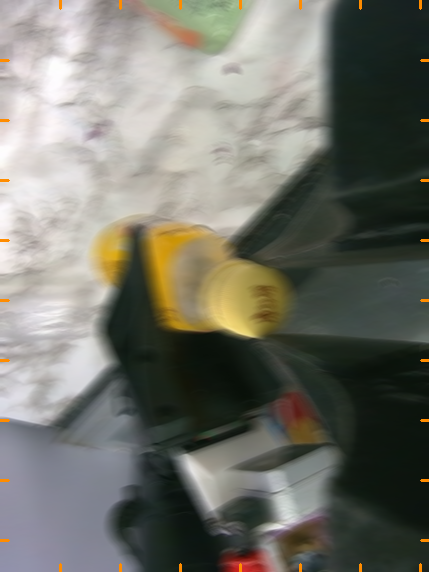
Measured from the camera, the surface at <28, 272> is 0.440 m away.
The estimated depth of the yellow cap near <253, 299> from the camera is 0.137 m.
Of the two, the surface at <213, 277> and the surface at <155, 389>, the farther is the surface at <155, 389>.
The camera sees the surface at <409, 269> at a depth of 0.576 m.
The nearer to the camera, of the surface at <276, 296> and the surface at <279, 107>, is the surface at <276, 296>.
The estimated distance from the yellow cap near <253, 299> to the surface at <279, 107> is 0.312 m.
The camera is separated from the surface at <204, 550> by 0.212 m.
